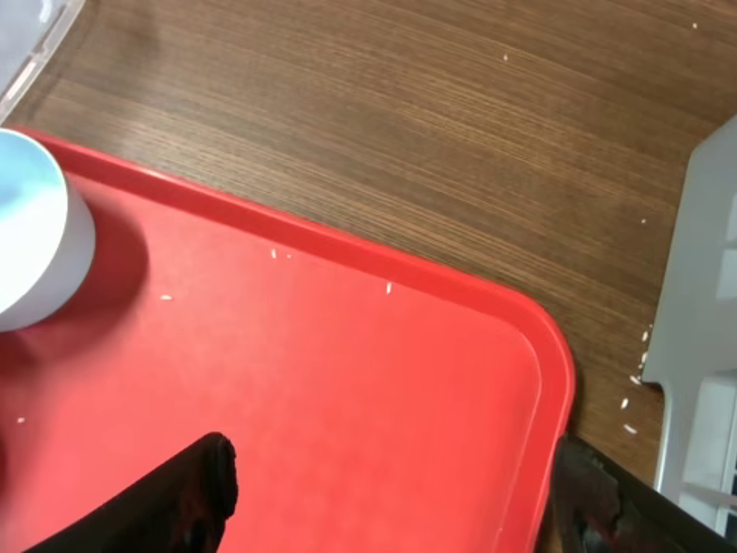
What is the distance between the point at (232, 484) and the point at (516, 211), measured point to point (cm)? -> around 25.0 cm
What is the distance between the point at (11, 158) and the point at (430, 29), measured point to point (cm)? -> around 28.0 cm
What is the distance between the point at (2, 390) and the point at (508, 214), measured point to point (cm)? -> around 31.4 cm
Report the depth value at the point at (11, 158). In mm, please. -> around 305 mm
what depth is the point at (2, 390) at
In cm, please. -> around 29.3 cm
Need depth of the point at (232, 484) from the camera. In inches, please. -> around 3.9 in
